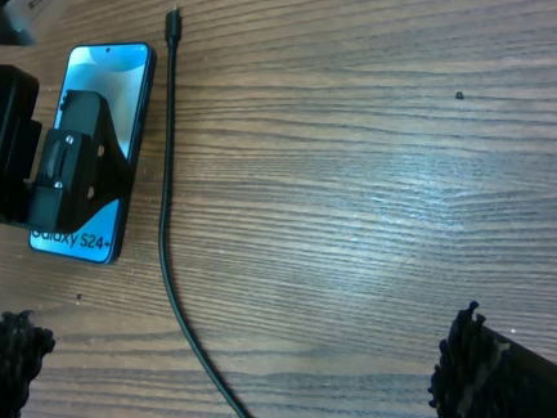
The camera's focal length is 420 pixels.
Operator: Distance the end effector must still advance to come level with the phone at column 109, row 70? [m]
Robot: 0.236 metres
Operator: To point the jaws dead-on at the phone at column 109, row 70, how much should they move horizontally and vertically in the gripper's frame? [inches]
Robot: 3.9 inches left / 0.9 inches up
